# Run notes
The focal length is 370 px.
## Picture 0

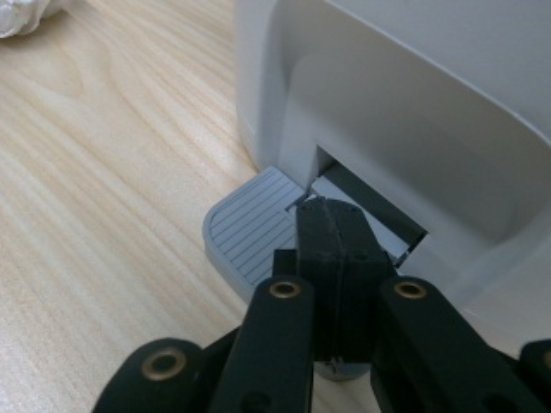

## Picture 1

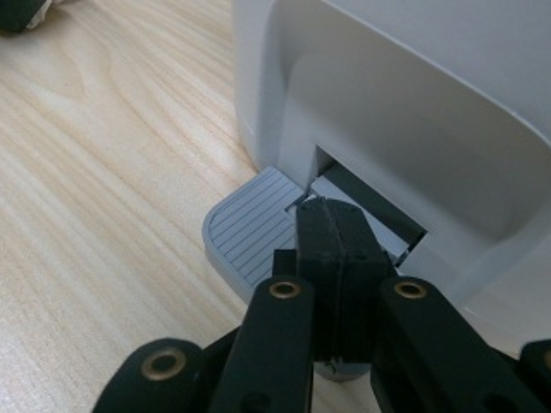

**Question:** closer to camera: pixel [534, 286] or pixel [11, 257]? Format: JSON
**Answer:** {"result": "pixel [534, 286]"}

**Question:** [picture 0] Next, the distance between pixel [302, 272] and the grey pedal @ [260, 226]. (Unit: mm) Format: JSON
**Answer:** {"result_mm": 39}

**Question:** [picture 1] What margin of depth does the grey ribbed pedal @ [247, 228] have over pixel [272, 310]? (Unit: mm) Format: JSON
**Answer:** {"result_mm": 49}

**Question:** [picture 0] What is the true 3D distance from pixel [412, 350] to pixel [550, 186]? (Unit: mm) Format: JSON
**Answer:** {"result_mm": 36}

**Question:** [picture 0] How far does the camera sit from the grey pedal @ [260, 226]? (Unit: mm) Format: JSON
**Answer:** {"result_mm": 114}

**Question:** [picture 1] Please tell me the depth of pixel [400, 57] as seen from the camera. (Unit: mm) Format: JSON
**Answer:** {"result_mm": 65}

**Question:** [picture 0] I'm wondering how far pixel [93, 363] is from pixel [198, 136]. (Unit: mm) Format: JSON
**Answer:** {"result_mm": 88}

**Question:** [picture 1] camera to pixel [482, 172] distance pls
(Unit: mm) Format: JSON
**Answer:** {"result_mm": 71}

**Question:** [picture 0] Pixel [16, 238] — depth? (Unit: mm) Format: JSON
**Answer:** {"result_mm": 117}

